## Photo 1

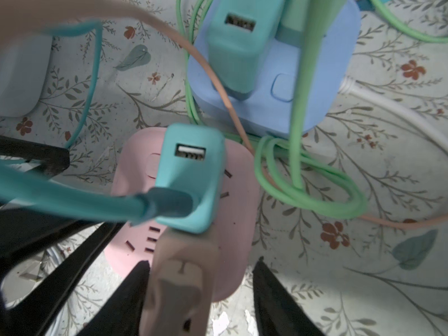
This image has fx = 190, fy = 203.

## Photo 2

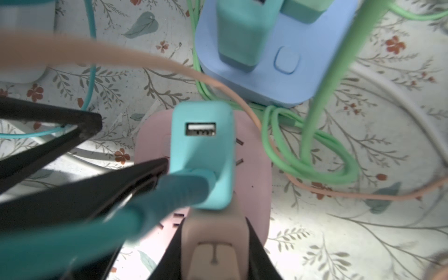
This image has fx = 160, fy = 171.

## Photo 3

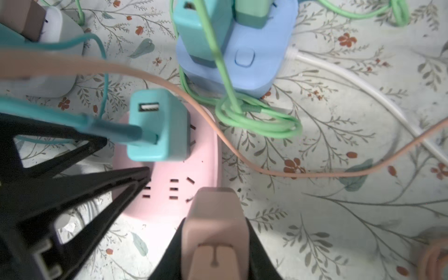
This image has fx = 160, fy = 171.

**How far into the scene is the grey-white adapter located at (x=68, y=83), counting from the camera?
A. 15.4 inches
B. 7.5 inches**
B

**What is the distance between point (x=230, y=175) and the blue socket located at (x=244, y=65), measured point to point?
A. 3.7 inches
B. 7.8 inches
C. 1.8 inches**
A

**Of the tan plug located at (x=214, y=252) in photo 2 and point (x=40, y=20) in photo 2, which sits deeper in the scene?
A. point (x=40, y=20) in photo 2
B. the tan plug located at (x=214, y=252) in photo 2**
A

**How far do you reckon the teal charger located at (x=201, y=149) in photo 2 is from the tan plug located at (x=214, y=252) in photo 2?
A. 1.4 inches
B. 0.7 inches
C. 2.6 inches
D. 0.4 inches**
A

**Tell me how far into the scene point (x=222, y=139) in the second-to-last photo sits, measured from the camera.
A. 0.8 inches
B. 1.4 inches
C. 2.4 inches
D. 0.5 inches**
C

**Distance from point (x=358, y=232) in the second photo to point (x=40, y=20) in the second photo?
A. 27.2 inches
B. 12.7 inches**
B

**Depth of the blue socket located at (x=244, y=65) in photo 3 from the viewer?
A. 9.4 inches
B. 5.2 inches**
B

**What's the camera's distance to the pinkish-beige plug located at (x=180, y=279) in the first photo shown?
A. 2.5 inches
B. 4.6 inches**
A

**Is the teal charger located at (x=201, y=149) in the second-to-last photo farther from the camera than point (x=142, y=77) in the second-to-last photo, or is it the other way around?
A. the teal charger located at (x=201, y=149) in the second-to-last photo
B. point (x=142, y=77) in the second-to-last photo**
B

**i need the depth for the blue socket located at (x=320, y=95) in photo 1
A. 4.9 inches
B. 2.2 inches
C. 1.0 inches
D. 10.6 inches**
A

